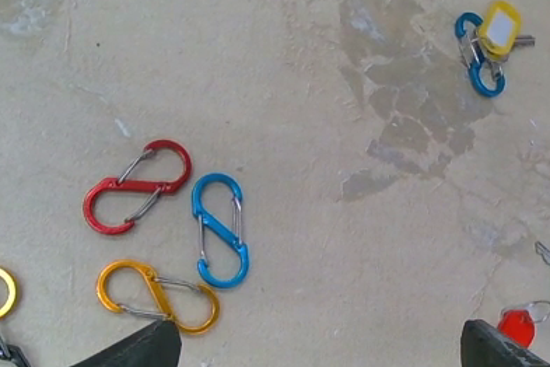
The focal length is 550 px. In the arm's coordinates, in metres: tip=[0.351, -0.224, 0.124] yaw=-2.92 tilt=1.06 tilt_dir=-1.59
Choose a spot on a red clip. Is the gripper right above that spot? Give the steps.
Red clip: pixel (115, 184)
Where the gripper would land: (231, 335)
Error right in the image ≈ -0.053 m
Error up in the image ≈ 0.061 m
Image right, in the arm's axes = (cos(yaw), sin(yaw)) = (cos(-2.92), sin(-2.92)) = (-0.976, -0.220)
Image up, in the arm's axes = (-sin(yaw), cos(yaw)) = (0.220, -0.976)
Move = error right × image right + error up × image up = -0.053 × (-0.976, -0.220) + 0.061 × (0.220, -0.976) = (0.065, -0.048) m
Target = tip + move = (0.351, -0.224) + (0.065, -0.048) = (0.416, -0.272) m
Length of the move = √(0.065² + (-0.048)²) = 0.081 m
Lined up (within 0.02 m)? 0.081 ≥ 0.02, so no
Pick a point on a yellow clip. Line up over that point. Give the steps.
Yellow clip: pixel (104, 293)
Where the gripper would land: (231, 335)
Error right in the image ≈ -0.054 m
Error up in the image ≈ 0.016 m
Image right, in the arm's axes = (cos(yaw), sin(yaw)) = (cos(-2.92), sin(-2.92)) = (-0.976, -0.220)
Image up, in the arm's axes = (-sin(yaw), cos(yaw)) = (0.220, -0.976)
Move = error right × image right + error up × image up = -0.054 × (-0.976, -0.220) + 0.016 × (0.220, -0.976) = (0.056, -0.004) m
Target = tip + move = (0.351, -0.224) + (0.056, -0.004) = (0.407, -0.228) m
Length of the move = √(0.056² + (-0.004)²) = 0.056 m
Lined up before moving (within 0.02 m)? 0.056 ≥ 0.02, so no
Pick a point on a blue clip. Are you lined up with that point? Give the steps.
Blue clip: pixel (227, 236)
Where the gripper would land: (231, 335)
Error right in the image ≈ -0.006 m
Error up in the image ≈ 0.043 m
Image right, in the arm's axes = (cos(yaw), sin(yaw)) = (cos(-2.92), sin(-2.92)) = (-0.976, -0.220)
Image up, in the arm's axes = (-sin(yaw), cos(yaw)) = (0.220, -0.976)
Move = error right × image right + error up × image up = -0.006 × (-0.976, -0.220) + 0.043 × (0.220, -0.976) = (0.015, -0.041) m
Target = tip + move = (0.351, -0.224) + (0.015, -0.041) = (0.366, -0.265) m
Length of the move = √(0.015² + (-0.041)²) = 0.044 m
Lined up (within 0.02 m)? 0.044 ≥ 0.02, so no
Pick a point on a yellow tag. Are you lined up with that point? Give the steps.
Yellow tag: pixel (501, 25)
Where the gripper would land: (231, 335)
Error right in the image ≈ 0.148 m
Error up in the image ≈ 0.181 m
Image right, in the arm's axes = (cos(yaw), sin(yaw)) = (cos(-2.92), sin(-2.92)) = (-0.976, -0.220)
Image up, in the arm's axes = (-sin(yaw), cos(yaw)) = (0.220, -0.976)
Move = error right × image right + error up × image up = 0.148 × (-0.976, -0.220) + 0.181 × (0.220, -0.976) = (-0.105, -0.209) m
Target = tip + move = (0.351, -0.224) + (-0.105, -0.209) = (0.246, -0.433) m
Length of the move = √((-0.105)² + (-0.209)²) = 0.234 m
Lined up (within 0.02 m)? 0.234 ≥ 0.02, so no
